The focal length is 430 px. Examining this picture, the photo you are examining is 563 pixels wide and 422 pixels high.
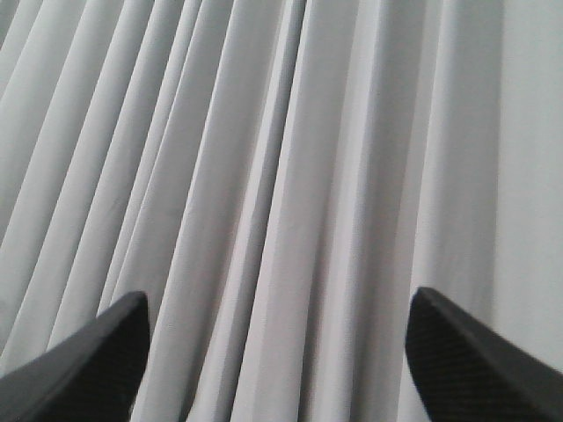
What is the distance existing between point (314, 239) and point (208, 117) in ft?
0.949

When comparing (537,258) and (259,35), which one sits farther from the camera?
(259,35)

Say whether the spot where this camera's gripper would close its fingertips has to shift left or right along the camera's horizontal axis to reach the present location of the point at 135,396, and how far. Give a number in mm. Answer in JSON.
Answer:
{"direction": "left", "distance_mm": 35}

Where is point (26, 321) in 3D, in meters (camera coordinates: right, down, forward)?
(-0.477, 0.221, 0.803)

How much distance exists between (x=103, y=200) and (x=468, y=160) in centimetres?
63.8

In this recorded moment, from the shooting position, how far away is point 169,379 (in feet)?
2.209

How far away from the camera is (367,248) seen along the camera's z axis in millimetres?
628

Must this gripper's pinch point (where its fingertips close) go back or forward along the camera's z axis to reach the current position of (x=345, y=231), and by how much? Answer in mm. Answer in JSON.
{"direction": "forward", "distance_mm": 524}

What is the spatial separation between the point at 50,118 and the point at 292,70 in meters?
0.530

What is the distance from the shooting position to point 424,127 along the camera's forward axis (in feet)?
2.138

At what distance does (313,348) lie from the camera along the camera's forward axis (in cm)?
64.3

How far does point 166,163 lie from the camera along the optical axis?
0.786 m

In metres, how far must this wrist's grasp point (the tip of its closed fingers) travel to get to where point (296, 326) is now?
0.538

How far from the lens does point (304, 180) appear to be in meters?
0.687

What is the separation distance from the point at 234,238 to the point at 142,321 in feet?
2.137

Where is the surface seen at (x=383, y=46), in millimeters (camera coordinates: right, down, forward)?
(156, -248, 690)

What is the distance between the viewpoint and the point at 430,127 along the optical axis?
2.033 feet

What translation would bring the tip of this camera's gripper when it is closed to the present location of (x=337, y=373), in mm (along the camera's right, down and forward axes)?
(70, 199, 464)

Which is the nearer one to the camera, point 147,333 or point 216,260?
point 147,333

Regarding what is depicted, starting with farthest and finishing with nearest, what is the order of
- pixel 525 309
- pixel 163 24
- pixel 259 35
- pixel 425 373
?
pixel 163 24 → pixel 259 35 → pixel 525 309 → pixel 425 373

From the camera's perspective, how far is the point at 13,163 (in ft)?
3.061

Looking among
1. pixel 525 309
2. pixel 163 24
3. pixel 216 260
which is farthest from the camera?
pixel 163 24

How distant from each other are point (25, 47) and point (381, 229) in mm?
897

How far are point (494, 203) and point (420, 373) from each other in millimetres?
569

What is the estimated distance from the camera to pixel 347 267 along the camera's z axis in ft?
2.016

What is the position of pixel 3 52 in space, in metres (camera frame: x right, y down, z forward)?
(-0.663, -0.352, 1.022)

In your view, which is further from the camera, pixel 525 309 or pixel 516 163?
pixel 516 163
